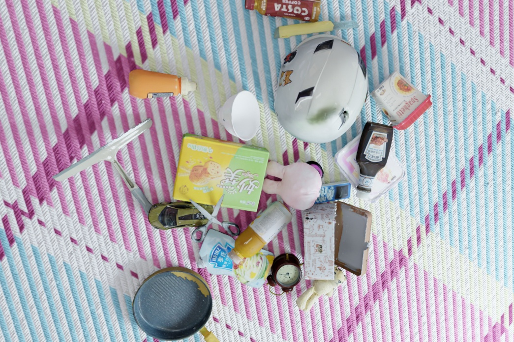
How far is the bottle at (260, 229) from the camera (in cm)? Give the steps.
Edge pixels: (232, 261), (286, 207)
Actual span ~ 19.5 cm
Span in pixels = sqrt((286 - 232)**2 + (261 - 207)**2) = 76 px
Focal length ~ 450 px
Depth = focal length * actual span / span in pixels = 450 * 19.5 / 76 = 115.5 cm
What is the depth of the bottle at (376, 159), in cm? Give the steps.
Edge pixels: (379, 123), (362, 197)
Actual span ~ 19.3 cm
Span in pixels = sqrt((379 - 362)**2 + (197 - 123)**2) = 76 px
Depth = focal length * actual span / span in pixels = 450 * 19.3 / 76 = 114.3 cm
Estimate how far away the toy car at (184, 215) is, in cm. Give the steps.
Edge pixels: (147, 217), (212, 212)
Actual span ~ 16.1 cm
Span in pixels = sqrt((212 - 147)**2 + (217 - 212)**2) = 65 px
Depth = focal length * actual span / span in pixels = 450 * 16.1 / 65 = 111.5 cm
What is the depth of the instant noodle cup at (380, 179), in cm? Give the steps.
Edge pixels: (352, 139), (390, 189)
Actual span ~ 16.5 cm
Span in pixels = sqrt((390 - 352)**2 + (189 - 139)**2) = 63 px
Depth = focal length * actual span / span in pixels = 450 * 16.5 / 63 = 117.9 cm
